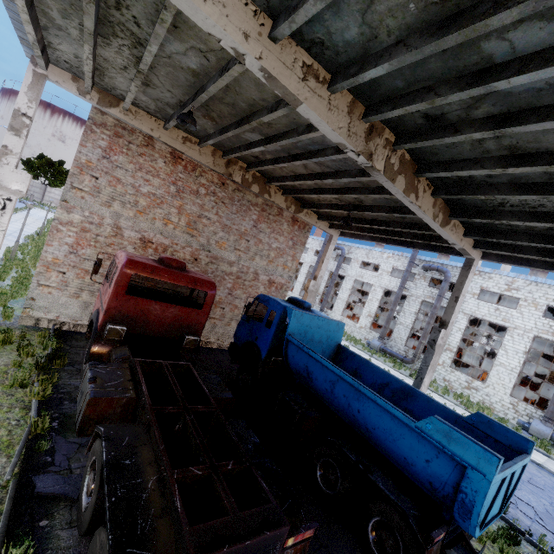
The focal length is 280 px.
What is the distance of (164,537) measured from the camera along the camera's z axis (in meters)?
3.28

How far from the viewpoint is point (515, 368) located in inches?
860

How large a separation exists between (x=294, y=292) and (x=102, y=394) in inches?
1551

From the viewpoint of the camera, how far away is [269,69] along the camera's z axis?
417 centimetres

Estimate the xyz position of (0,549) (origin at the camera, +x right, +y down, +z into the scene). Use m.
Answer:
(-3.63, 3.58, 3.64)

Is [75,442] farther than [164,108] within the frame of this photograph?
No

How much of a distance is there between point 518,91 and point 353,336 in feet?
98.5

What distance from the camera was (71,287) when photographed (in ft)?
32.6

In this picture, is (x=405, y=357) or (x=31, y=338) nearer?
(x=31, y=338)

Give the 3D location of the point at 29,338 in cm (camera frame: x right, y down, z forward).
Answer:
(-786, 194, 881)

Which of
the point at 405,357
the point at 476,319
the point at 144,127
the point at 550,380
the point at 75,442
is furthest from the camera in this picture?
the point at 476,319

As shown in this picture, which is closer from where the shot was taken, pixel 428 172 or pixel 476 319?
pixel 428 172

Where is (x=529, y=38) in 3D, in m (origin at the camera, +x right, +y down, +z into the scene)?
(2.94, -2.78, 3.22)

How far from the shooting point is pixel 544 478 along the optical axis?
511 inches

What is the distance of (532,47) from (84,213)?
11.6 meters

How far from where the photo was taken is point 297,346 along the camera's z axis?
859 cm

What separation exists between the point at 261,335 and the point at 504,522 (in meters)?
9.37

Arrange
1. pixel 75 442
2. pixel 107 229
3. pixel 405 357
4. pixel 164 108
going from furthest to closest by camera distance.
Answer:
1. pixel 405 357
2. pixel 107 229
3. pixel 164 108
4. pixel 75 442

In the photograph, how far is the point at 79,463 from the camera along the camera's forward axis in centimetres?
534

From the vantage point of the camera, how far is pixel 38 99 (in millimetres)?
7895

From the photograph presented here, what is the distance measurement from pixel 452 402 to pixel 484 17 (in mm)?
23748

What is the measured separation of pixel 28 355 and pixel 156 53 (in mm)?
8469

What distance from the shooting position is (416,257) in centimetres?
3005
